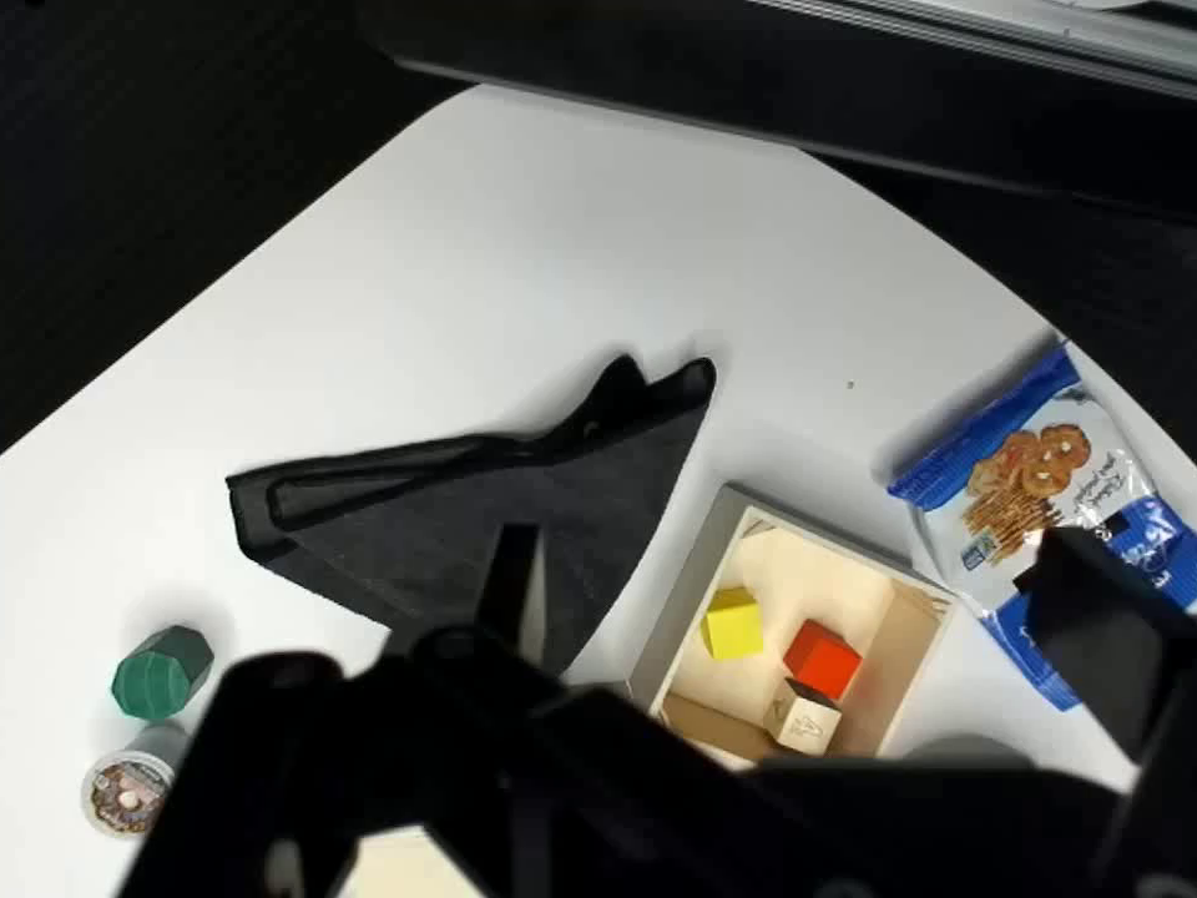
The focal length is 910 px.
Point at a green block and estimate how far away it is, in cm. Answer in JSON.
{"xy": [162, 671], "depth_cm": 47.8}
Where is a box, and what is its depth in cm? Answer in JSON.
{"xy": [817, 578], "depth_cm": 54.5}
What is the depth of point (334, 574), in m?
0.508
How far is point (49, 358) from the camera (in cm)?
122.9
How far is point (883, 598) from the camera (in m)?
0.550
